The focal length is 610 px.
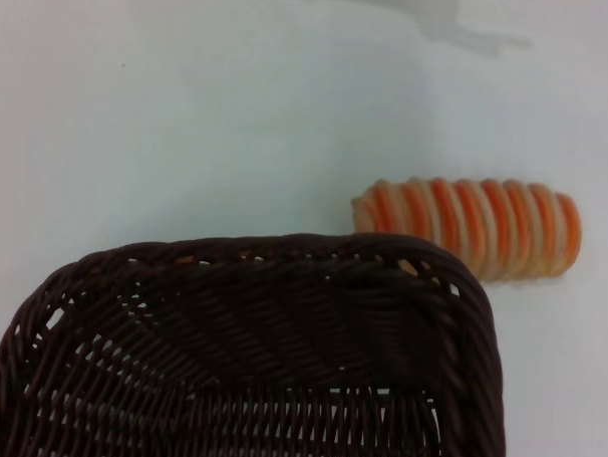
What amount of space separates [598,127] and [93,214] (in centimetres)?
35.4

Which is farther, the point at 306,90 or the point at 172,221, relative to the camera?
the point at 306,90

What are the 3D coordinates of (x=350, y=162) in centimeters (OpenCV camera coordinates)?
(3.0, -4.2, 38.5)

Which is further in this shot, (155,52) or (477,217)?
(155,52)

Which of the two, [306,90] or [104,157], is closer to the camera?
[104,157]

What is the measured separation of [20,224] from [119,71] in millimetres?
111

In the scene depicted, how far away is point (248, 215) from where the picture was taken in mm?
354

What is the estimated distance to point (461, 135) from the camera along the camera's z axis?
0.414 metres

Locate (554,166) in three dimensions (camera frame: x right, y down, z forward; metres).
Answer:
(0.173, -0.043, 0.422)

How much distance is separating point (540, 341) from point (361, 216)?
5.33 inches

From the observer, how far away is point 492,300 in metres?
0.371

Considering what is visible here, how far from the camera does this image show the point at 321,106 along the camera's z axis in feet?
1.300

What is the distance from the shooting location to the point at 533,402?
13.87 inches

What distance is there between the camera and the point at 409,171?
393 mm

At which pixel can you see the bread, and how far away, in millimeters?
[469,227], 336 millimeters

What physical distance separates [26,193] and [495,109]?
1.008 ft

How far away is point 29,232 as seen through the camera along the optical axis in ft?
1.053

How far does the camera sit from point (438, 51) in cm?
43.8
